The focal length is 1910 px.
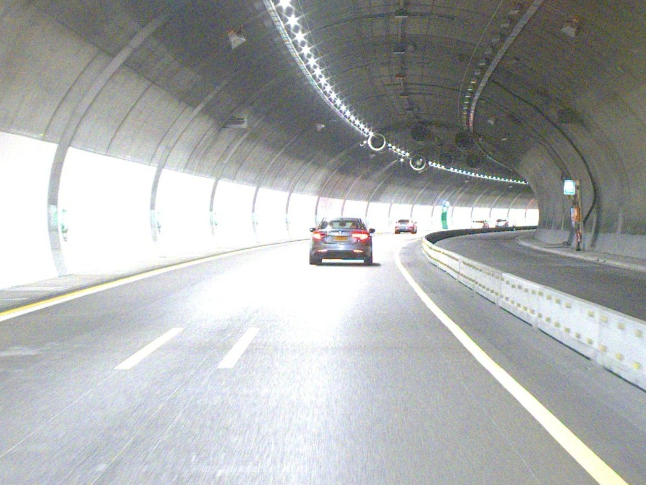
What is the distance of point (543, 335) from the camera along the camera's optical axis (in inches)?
915

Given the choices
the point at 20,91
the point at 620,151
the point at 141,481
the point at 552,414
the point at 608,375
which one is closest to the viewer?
the point at 141,481

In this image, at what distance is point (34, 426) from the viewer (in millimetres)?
13392

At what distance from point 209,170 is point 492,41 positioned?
12.2 m

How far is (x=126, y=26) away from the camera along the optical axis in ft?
131

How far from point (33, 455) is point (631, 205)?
65.8m

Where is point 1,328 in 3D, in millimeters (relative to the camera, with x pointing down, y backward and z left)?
(1093, -24585, 4134)

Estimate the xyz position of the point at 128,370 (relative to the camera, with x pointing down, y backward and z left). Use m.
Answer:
(1.20, -18.00, 1.84)

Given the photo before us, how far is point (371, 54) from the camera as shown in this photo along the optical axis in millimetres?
78151

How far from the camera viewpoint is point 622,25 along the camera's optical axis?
51776 mm

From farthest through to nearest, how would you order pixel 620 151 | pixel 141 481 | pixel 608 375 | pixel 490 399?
pixel 620 151 → pixel 608 375 → pixel 490 399 → pixel 141 481

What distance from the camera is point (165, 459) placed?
11772mm

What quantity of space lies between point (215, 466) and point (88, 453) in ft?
3.07

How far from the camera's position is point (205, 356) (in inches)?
775

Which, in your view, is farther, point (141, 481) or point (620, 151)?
point (620, 151)

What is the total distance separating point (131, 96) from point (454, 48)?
101ft

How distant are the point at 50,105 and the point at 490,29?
30056 mm

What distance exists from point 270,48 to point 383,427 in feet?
159

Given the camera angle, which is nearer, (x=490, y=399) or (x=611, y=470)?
(x=611, y=470)

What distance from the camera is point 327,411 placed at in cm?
1440

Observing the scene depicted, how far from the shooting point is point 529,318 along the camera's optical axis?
2679cm

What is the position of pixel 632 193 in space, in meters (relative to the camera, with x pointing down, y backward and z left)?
(-1.91, -75.37, -12.23)

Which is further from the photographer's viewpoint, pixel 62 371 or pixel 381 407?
pixel 62 371
